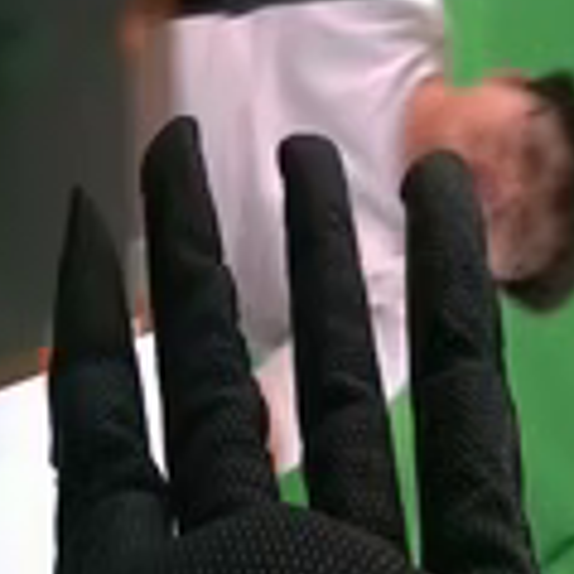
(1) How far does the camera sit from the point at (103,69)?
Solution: 336 millimetres
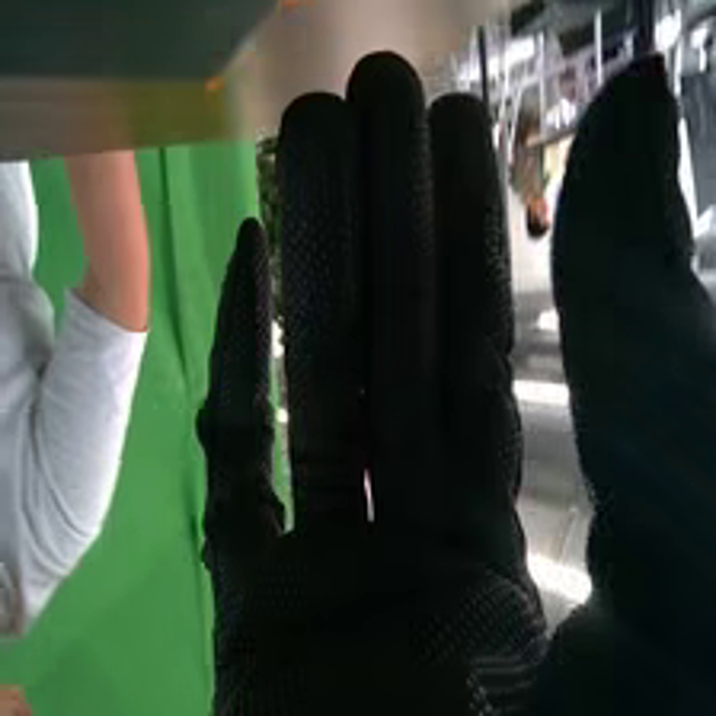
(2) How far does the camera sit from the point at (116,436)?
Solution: 511 millimetres
